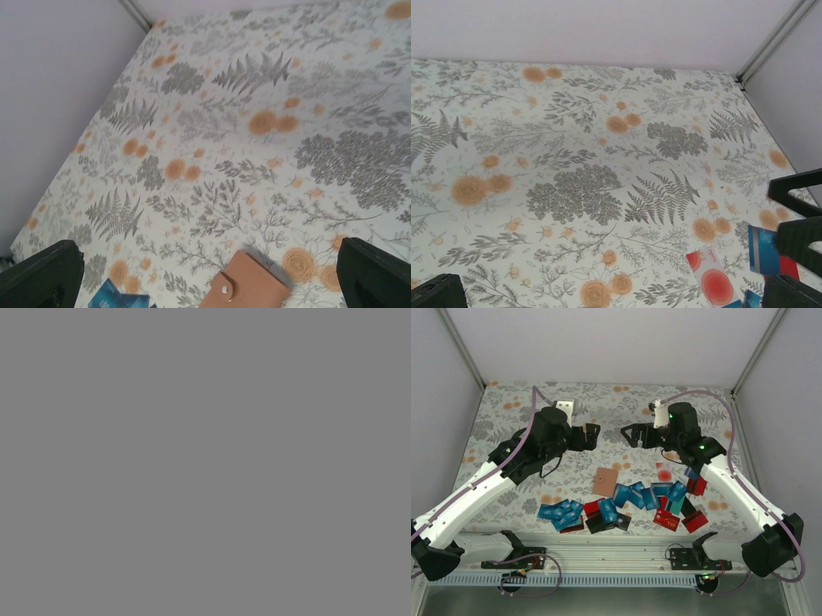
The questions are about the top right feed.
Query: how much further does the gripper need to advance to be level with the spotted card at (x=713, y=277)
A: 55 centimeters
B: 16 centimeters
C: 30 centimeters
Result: C
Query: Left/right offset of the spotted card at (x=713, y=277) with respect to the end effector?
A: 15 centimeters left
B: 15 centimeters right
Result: B
